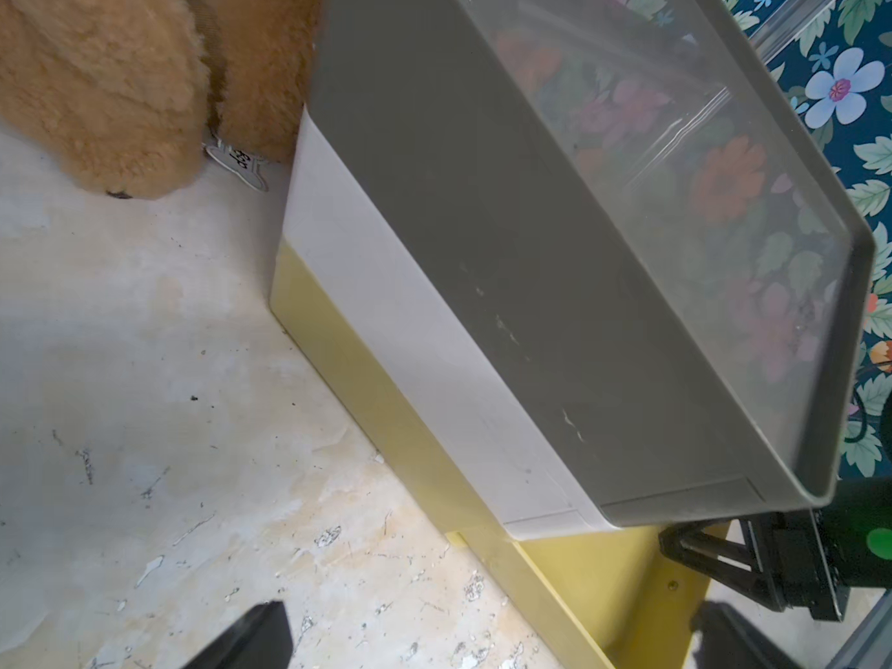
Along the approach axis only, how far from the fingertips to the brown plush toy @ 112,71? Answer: 15.2 centimetres
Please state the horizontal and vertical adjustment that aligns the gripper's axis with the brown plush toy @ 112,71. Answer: 16.1 centimetres to the left, 11.5 centimetres up
